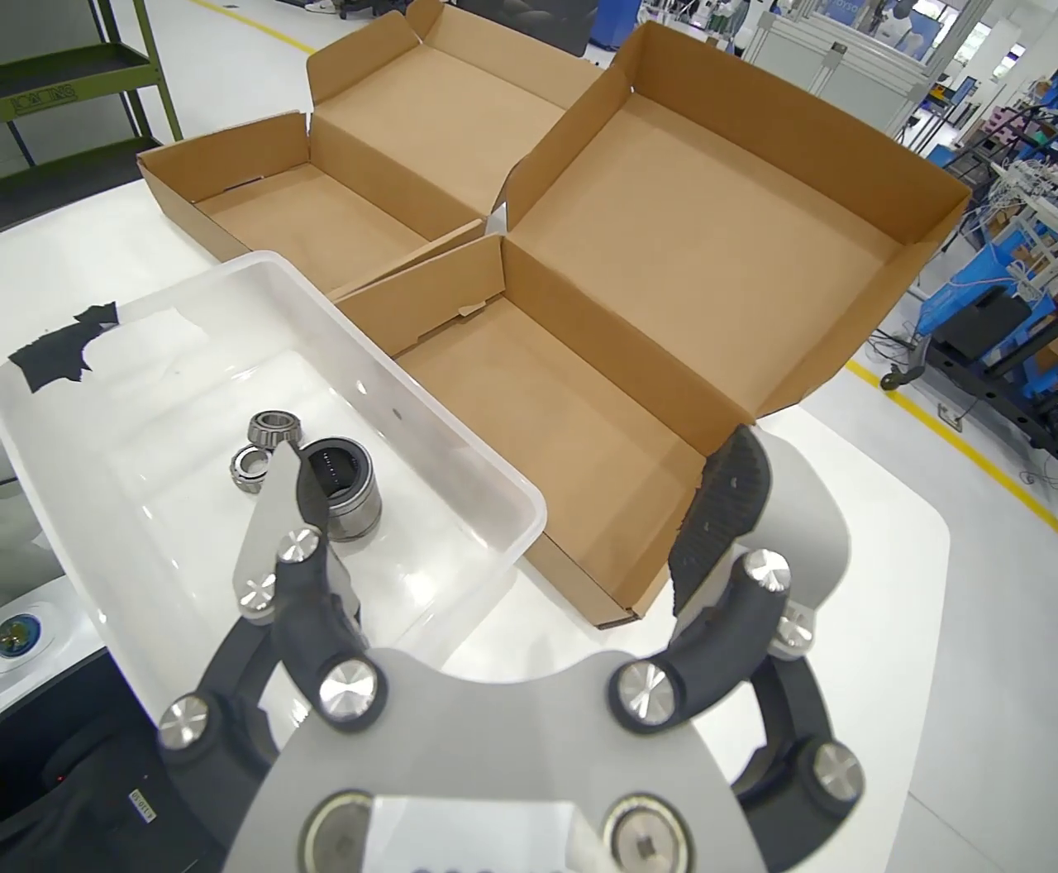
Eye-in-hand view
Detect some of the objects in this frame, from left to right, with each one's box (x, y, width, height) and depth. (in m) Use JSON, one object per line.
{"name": "translucent plastic bin", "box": [0, 252, 546, 466], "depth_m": 0.282}
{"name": "open cardboard box", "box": [140, 0, 460, 298], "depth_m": 0.472}
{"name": "metal cylindrical bearing", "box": [230, 445, 40, 49], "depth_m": 0.298}
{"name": "metal cylindrical bearing", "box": [247, 410, 56, 41], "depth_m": 0.289}
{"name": "metal cylindrical bearing", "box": [303, 437, 79, 104], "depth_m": 0.265}
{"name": "open cardboard box", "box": [336, 23, 632, 603], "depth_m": 0.349}

